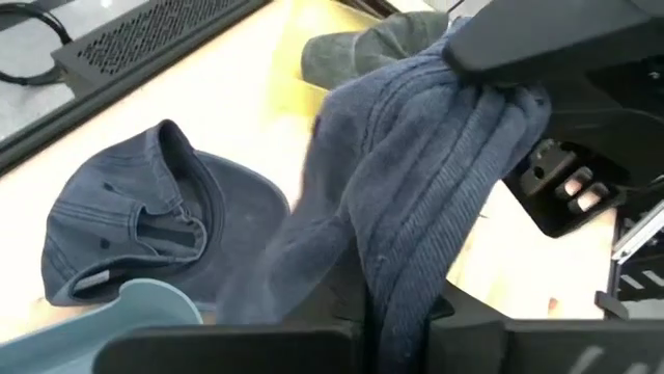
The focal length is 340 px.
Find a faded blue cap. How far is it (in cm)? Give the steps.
Pixel: (156, 217)
Edge pixels: (66, 182), (222, 282)
Size in pixels = sqrt((222 - 66)^2 + (282 - 182)^2) = 185 px
Actual size ≈ 18.0 cm
Distance from the camera = focal length * actual size / size in pixels = 340 * 18.0 / 185 = 33.1 cm
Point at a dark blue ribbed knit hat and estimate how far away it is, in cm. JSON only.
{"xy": [416, 178], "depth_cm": 7.8}
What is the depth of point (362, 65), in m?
0.445
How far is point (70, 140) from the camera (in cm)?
37.9
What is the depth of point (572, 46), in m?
0.071
